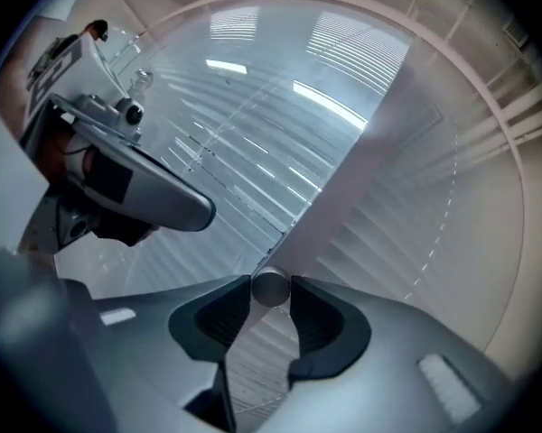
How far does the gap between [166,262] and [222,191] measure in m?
0.150

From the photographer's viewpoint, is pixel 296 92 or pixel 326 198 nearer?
pixel 326 198

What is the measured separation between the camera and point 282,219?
16.3 centimetres

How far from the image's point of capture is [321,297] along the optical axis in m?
0.064

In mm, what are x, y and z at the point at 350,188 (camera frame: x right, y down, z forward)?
(78, -27, 121)

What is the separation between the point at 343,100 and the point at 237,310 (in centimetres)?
30.1

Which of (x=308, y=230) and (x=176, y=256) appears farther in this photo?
(x=176, y=256)

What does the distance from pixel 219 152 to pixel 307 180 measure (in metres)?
0.135

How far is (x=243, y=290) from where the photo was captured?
90mm

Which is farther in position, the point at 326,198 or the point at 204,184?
the point at 204,184

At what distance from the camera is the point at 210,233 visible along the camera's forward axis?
0.176m

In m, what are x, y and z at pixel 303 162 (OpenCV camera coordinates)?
(0.042, -0.069, 0.166)

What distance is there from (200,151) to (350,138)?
22.4 cm

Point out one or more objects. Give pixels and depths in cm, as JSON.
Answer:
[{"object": "small grey round wand", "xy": [270, 286], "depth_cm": 10.4}]

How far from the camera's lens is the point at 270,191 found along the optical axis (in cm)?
16.8

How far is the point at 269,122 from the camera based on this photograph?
176mm

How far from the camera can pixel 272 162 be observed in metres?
0.171

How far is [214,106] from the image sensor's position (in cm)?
19.2
